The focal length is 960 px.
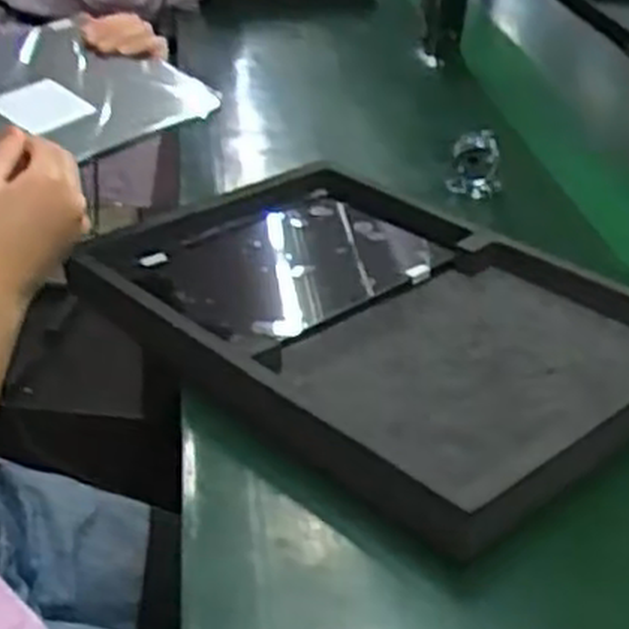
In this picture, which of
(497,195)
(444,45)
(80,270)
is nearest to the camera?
(80,270)

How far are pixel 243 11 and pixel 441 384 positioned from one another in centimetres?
95.6

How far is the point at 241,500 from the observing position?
1.910 ft

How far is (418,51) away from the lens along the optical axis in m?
1.314

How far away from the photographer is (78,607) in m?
0.772

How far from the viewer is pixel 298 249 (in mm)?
815

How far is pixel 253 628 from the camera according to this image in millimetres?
495

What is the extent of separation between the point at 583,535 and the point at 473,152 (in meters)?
0.483

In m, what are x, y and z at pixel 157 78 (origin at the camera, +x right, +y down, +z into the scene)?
(-0.124, -0.186, 0.785)

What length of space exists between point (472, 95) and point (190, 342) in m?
0.699

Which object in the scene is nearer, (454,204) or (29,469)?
(29,469)

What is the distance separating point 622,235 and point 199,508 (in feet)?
2.334

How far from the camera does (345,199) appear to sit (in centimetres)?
86.3

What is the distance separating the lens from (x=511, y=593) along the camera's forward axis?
52.8 centimetres

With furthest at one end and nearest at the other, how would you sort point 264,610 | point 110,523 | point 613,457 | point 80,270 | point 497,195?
1. point 497,195
2. point 110,523
3. point 80,270
4. point 613,457
5. point 264,610

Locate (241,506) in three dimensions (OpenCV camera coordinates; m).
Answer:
(-0.044, 0.116, 0.577)

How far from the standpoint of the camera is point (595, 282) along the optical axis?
0.746m

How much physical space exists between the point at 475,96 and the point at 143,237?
595mm

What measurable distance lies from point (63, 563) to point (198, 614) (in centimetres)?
32.0

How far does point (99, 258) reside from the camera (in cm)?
76.9

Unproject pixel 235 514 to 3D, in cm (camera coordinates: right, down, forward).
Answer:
(-4.7, 11.9, 57.0)

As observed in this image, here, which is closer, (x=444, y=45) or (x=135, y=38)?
(x=135, y=38)
